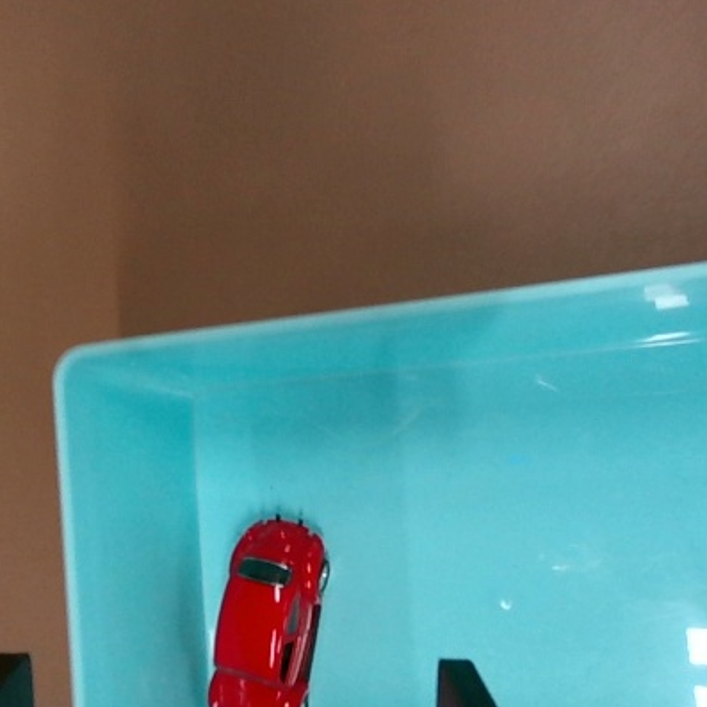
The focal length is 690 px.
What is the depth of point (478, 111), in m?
0.325
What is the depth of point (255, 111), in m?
0.361
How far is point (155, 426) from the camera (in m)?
0.326
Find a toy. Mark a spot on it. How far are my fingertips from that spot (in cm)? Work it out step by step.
Where the fingertips would meet: at (240, 673), depth ≈ 16.4 cm
Toy: at (269, 627), depth ≈ 30.6 cm
Forward = object depth - fingertip depth = 30.6 - 16.4 = 14.2 cm
Right of the fingertips ≈ 0.4 cm
Down from the fingertips ≈ 3.1 cm
Straight-line distance = sqrt(forward^2 + right^2 + down^2) = sqrt(14.2^2 + 0.4^2 + 3.1^2) = 14.5 cm
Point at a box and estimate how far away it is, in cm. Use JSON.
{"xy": [123, 706], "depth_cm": 27.7}
